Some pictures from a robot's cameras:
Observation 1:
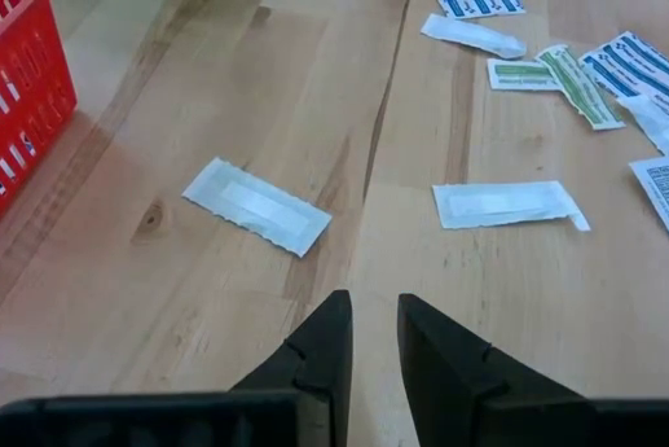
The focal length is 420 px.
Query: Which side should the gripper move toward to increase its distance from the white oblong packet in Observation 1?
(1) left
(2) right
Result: (2) right
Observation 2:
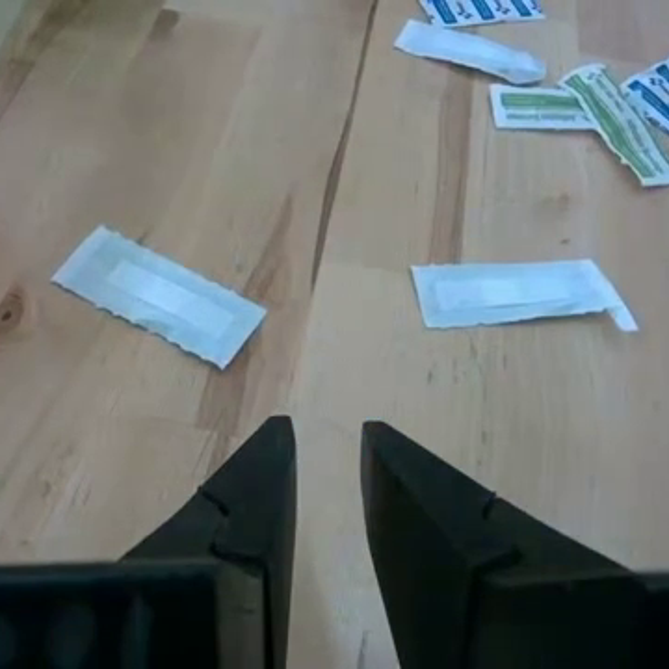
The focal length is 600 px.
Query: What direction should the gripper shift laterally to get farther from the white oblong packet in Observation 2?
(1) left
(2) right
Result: (2) right
